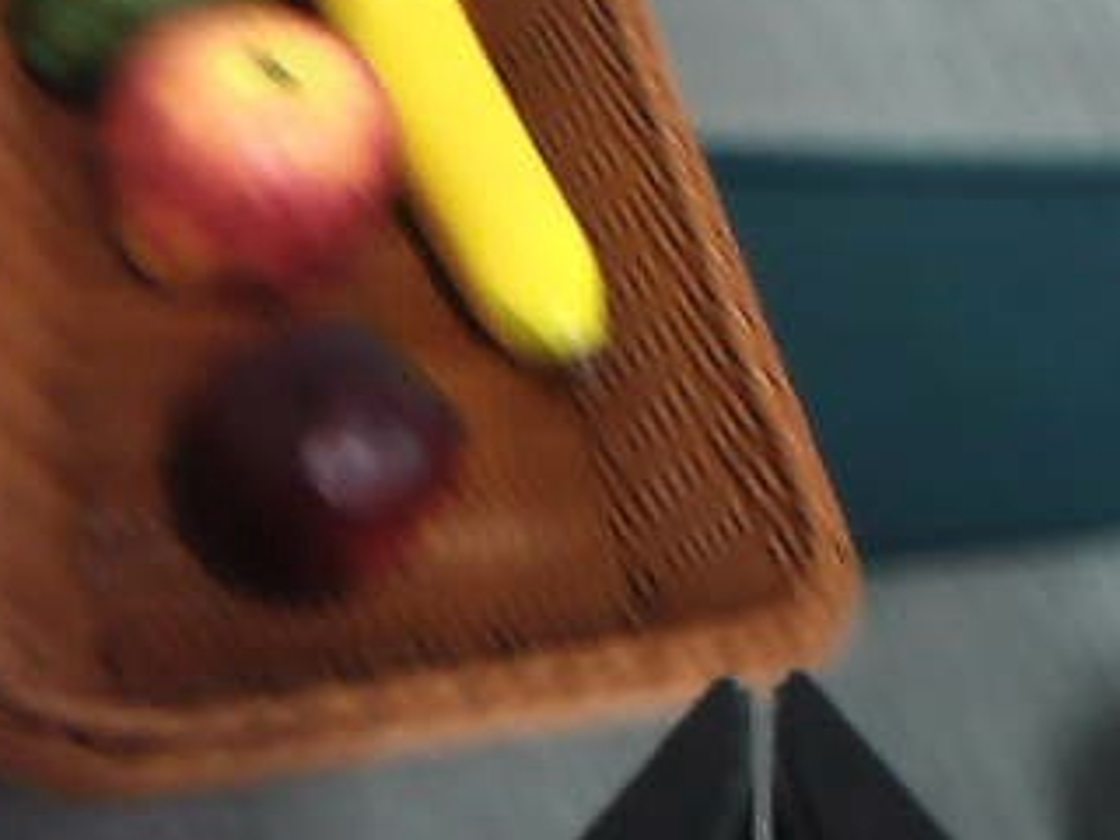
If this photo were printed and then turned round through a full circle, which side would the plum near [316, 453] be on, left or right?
Left
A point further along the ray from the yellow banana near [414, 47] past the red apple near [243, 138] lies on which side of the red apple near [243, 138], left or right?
Left
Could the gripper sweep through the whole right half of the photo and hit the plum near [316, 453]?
No
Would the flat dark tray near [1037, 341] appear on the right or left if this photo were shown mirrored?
Left
